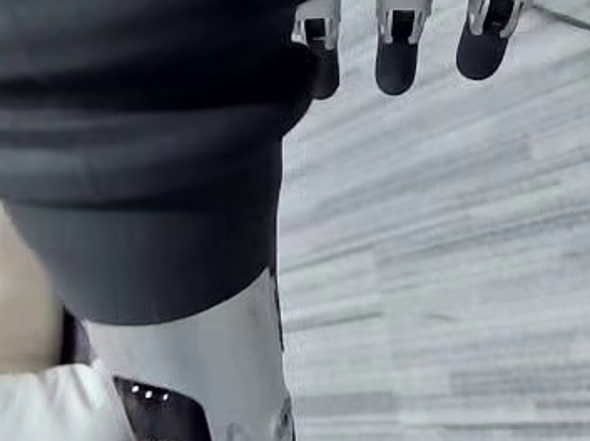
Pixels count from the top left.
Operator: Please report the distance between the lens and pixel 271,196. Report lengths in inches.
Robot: 2.9in
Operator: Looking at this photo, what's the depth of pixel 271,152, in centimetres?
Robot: 6.7cm
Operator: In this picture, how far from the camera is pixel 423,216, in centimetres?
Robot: 71.4cm
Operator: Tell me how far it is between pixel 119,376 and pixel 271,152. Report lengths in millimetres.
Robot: 40mm
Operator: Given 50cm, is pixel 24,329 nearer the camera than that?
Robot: no
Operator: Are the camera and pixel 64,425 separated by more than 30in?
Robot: yes
